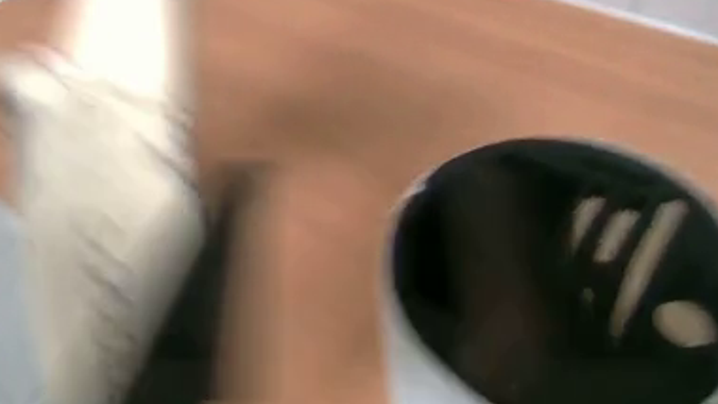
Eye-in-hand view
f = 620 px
Input: What distance is the surface at (624,223) from the camera at, in inches? A rough figure will do.
Output: 11 inches.
Input: What distance is the surface at (273,80) from the camera at, in inches? A rough figure will do.
Output: 27 inches.
Input: What distance is the surface at (229,129) from the camera at, in inches? A rough figure will do.
Output: 25 inches.
Input: What distance is the surface at (233,68) from the camera at, in inches? A rough figure will do.
Output: 28 inches.
Input: What distance is the surface at (205,34) from the camera at, in inches? A rough figure will do.
Output: 31 inches.
Input: What distance is the surface at (495,23) from the camera at, in inches? A rough figure will do.
Output: 28 inches.
